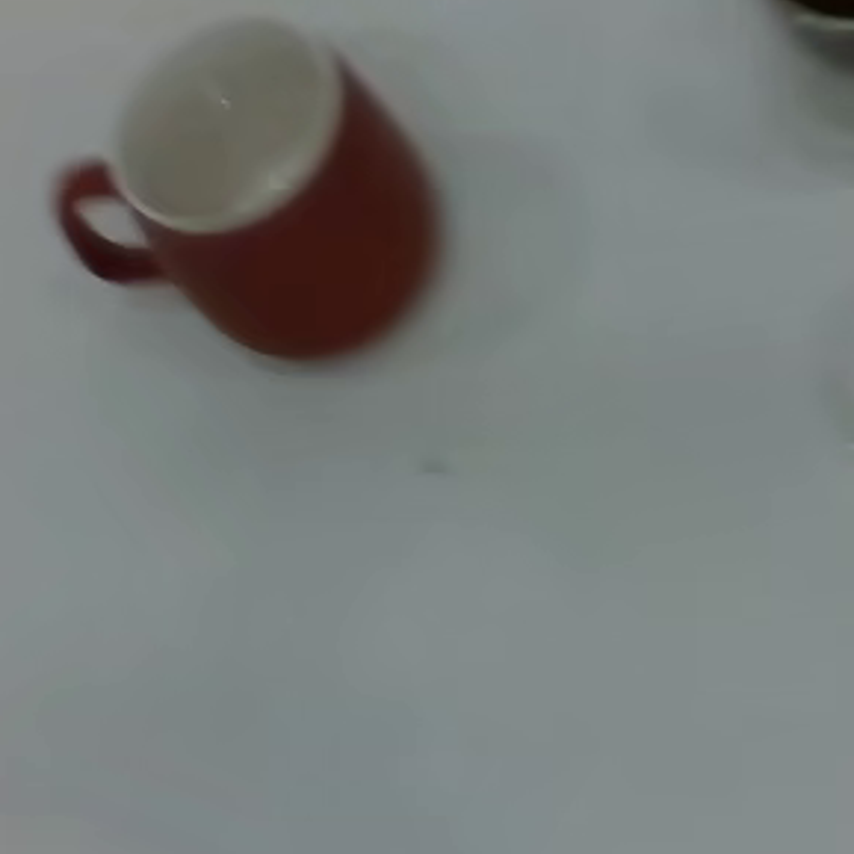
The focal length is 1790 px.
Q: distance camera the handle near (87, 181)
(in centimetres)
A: about 61 centimetres
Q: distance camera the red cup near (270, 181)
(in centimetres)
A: about 54 centimetres
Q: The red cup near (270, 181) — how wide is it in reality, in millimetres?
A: about 110 millimetres
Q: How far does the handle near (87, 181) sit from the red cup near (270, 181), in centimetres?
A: about 10 centimetres
